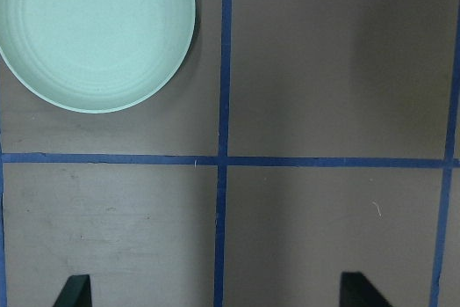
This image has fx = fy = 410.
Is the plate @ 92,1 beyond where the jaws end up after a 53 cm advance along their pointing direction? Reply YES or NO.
NO

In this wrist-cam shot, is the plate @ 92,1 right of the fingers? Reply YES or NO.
NO

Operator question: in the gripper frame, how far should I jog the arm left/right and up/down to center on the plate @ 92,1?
left: 10.3 cm / up: 16.8 cm

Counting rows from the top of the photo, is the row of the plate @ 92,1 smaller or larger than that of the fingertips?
smaller

